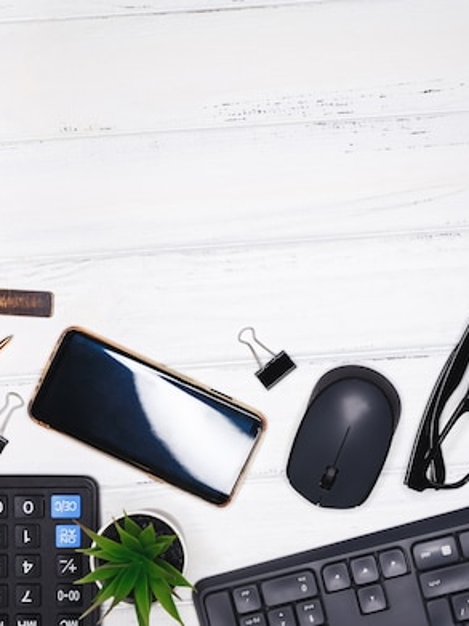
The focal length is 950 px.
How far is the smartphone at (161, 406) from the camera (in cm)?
93.3
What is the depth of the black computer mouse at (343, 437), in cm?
91.7
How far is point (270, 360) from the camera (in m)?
0.94
